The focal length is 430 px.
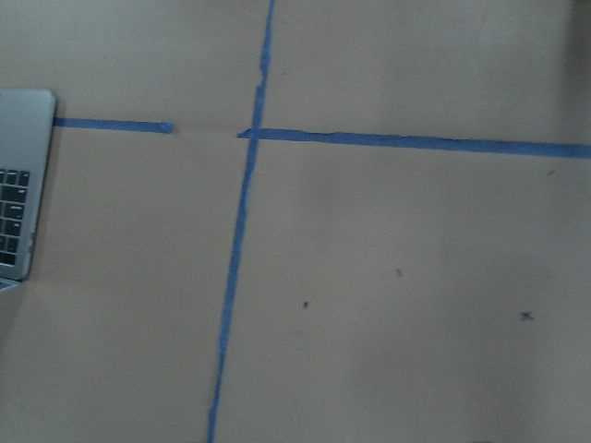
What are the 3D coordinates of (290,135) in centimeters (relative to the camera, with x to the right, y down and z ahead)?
(-0.6, -7.6, 38.3)

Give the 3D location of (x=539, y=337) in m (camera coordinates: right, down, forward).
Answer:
(0.174, 0.084, 0.305)

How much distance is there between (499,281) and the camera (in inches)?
12.49

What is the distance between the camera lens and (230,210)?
0.395m

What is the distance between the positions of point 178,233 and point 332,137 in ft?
0.564

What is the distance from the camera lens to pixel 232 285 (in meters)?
0.386

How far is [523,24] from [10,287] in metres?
0.542

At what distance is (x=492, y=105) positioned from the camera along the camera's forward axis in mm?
331

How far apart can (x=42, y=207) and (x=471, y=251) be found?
43.9 cm

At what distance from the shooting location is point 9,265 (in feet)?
1.524

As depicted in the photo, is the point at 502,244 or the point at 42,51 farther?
the point at 42,51

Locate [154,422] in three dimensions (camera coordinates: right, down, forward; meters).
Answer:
(-0.132, 0.188, 0.397)

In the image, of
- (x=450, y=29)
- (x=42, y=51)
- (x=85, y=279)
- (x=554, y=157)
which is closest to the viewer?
(x=554, y=157)

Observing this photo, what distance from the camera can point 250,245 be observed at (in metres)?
0.384

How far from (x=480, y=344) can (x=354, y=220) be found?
5.28 inches

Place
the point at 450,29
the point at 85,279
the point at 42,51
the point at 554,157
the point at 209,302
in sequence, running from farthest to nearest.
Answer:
the point at 42,51 → the point at 85,279 → the point at 209,302 → the point at 450,29 → the point at 554,157

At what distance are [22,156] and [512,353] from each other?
1.704 ft

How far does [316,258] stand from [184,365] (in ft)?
0.525

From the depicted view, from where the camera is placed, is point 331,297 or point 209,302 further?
point 209,302

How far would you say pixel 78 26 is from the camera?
1.578 feet

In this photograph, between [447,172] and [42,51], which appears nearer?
[447,172]

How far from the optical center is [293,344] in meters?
0.362

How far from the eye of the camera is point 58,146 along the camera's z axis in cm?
47.1
